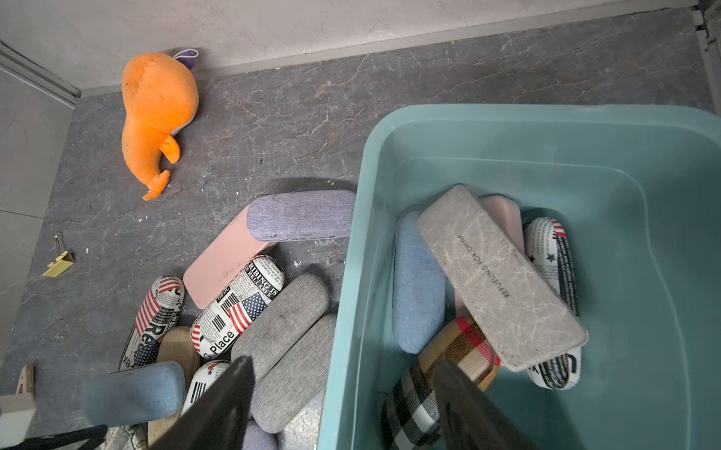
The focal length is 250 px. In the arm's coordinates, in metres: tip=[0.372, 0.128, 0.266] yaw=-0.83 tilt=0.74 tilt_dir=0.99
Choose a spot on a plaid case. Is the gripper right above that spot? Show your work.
Plaid case: at (409, 414)
Where the gripper would land: (389, 316)
Error right in the picture ≈ 0.020 m
Error up in the picture ≈ -0.079 m
Picture right, in the arm's axes = (cos(yaw), sin(yaw)) = (cos(-0.83), sin(-0.83)) = (0.675, -0.738)
Picture up, in the arm's axes = (-sin(yaw), cos(yaw)) = (0.738, 0.675)
Move = error right × picture right + error up × picture up = 0.020 × (0.675, -0.738) + (-0.079) × (0.738, 0.675) = (-0.045, -0.068) m
Target = tip + move = (0.372, 0.128) + (-0.045, -0.068) = (0.327, 0.060) m
Length of the move = √((-0.045)² + (-0.068)²) = 0.082 m
Lined up (within 0.02 m)? 0.082 ≥ 0.02, so no
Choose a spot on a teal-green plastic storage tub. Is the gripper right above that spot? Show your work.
Teal-green plastic storage tub: at (619, 169)
Where the gripper would land: (389, 316)
Error right in the picture ≈ 0.187 m
Error up in the picture ≈ 0.115 m
Picture right, in the arm's axes = (cos(yaw), sin(yaw)) = (cos(-0.83), sin(-0.83)) = (0.675, -0.738)
Picture up, in the arm's axes = (-sin(yaw), cos(yaw)) = (0.738, 0.675)
Move = error right × picture right + error up × picture up = 0.187 × (0.675, -0.738) + 0.115 × (0.738, 0.675) = (0.211, -0.060) m
Target = tip + move = (0.372, 0.128) + (0.211, -0.060) = (0.583, 0.068) m
Length of the move = √(0.211² + (-0.060)²) = 0.219 m
Lined up (within 0.02 m)? 0.219 ≥ 0.02, so no
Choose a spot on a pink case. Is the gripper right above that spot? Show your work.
Pink case: at (234, 247)
Where the gripper would land: (389, 316)
Error right in the picture ≈ -0.223 m
Error up in the picture ≈ 0.086 m
Picture right, in the arm's axes = (cos(yaw), sin(yaw)) = (cos(-0.83), sin(-0.83)) = (0.675, -0.738)
Picture up, in the arm's axes = (-sin(yaw), cos(yaw)) = (0.738, 0.675)
Move = error right × picture right + error up × picture up = -0.223 × (0.675, -0.738) + 0.086 × (0.738, 0.675) = (-0.087, 0.223) m
Target = tip + move = (0.372, 0.128) + (-0.087, 0.223) = (0.285, 0.351) m
Length of the move = √((-0.087)² + 0.223²) = 0.239 m
Lined up (within 0.02 m)? 0.239 ≥ 0.02, so no
